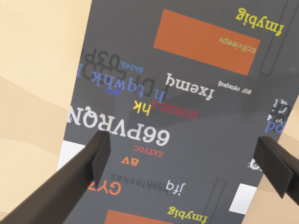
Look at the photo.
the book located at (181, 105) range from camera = 12.6 cm
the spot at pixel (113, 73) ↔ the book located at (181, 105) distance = 4.7 cm
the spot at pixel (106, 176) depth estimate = 13.5 cm
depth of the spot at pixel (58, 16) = 13.2 cm
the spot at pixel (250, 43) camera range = 12.0 cm
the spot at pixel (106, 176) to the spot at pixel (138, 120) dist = 4.5 cm
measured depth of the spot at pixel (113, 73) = 12.0 cm
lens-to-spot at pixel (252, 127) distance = 13.1 cm
